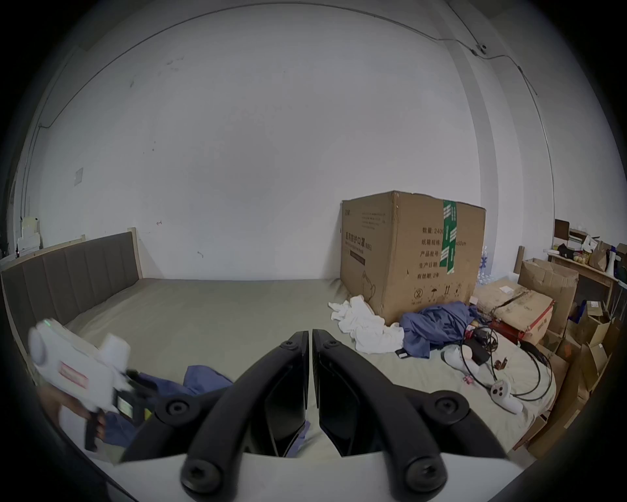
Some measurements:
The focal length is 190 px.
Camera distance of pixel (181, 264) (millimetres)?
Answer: 1084 mm
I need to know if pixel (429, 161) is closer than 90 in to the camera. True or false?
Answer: True
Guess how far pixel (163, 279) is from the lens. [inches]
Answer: 41.0 in
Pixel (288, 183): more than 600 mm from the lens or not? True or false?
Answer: True
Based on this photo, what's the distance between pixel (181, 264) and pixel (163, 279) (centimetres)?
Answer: 19.3 cm
